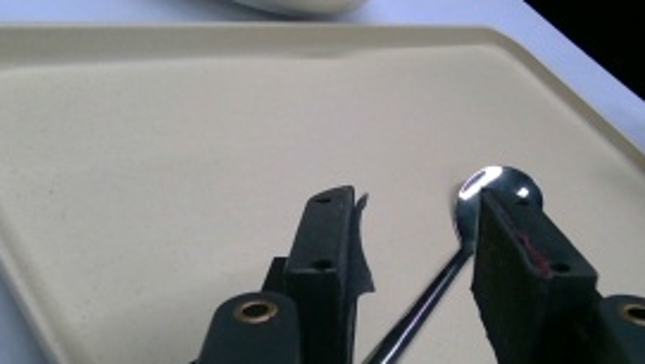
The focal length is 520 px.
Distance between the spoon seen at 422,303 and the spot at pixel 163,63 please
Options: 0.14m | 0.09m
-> 0.14m
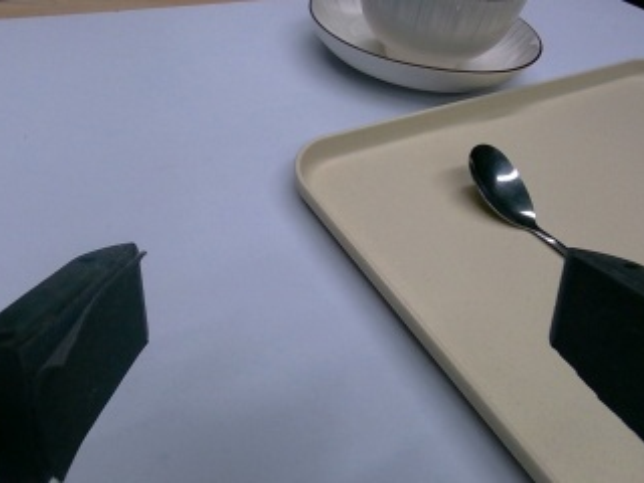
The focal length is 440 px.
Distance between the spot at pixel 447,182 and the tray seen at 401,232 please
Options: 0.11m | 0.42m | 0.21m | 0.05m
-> 0.05m
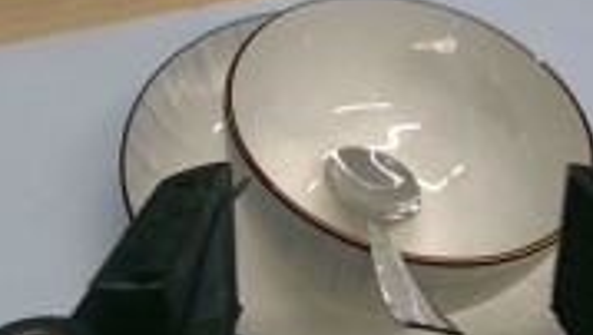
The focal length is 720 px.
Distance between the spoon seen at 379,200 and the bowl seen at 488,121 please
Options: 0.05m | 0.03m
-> 0.05m
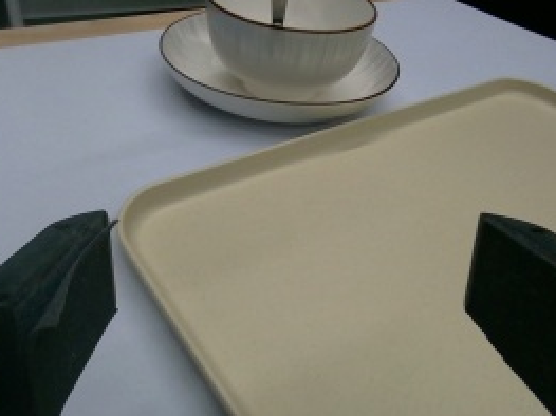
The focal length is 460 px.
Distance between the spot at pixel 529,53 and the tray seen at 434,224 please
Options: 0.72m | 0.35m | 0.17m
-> 0.35m
